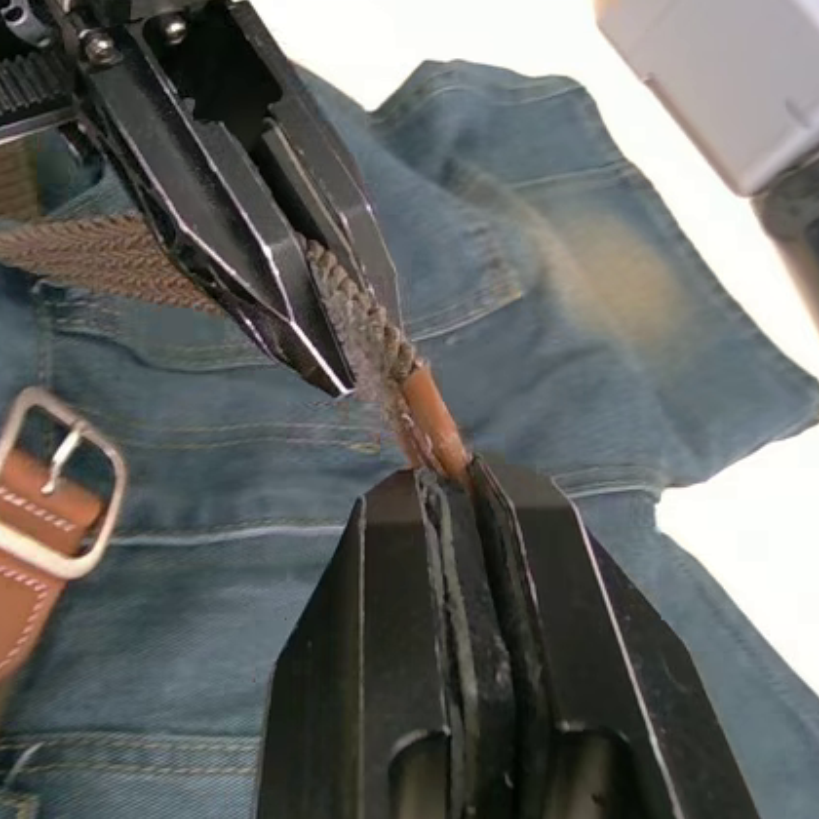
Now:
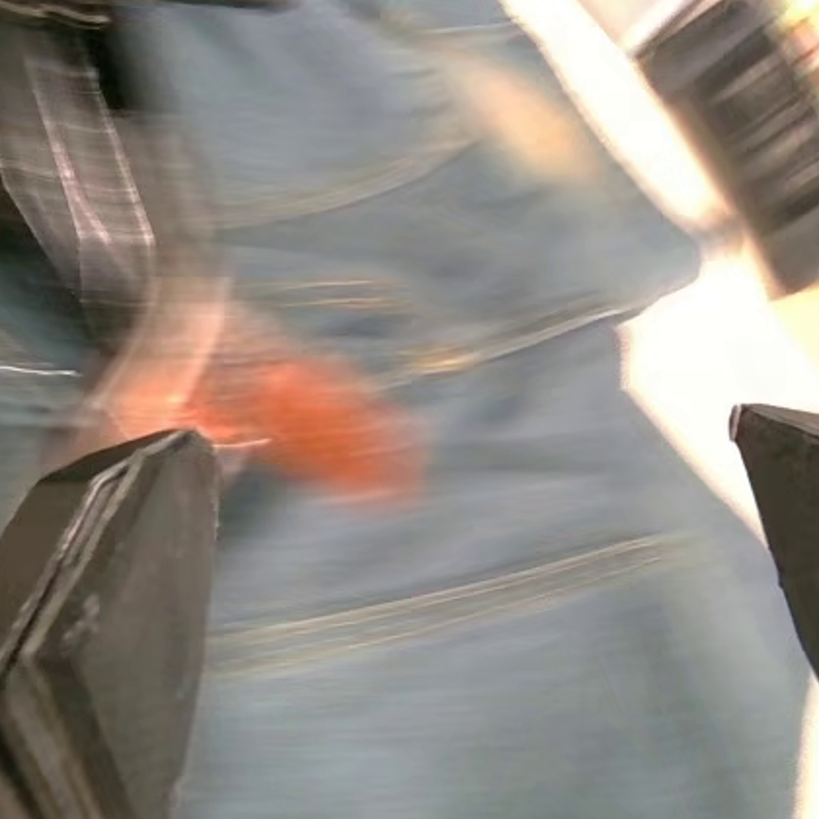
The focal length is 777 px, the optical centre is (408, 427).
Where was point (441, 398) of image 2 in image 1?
hidden
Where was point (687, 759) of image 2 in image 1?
out of view
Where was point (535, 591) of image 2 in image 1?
hidden
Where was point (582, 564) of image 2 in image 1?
hidden
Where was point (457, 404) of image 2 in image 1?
hidden
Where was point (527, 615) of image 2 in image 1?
hidden
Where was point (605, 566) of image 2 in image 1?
hidden
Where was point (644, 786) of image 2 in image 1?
out of view
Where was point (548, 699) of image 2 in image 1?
out of view
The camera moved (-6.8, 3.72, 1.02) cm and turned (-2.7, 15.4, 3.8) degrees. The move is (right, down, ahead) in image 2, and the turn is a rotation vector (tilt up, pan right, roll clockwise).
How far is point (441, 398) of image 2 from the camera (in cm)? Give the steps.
Same point in image 1: hidden, so can't triangulate
Depth by eye ≈ 25.3 cm
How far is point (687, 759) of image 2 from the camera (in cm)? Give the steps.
Same point in image 1: out of view, so can't triangulate
Depth by eye ≈ 22.6 cm
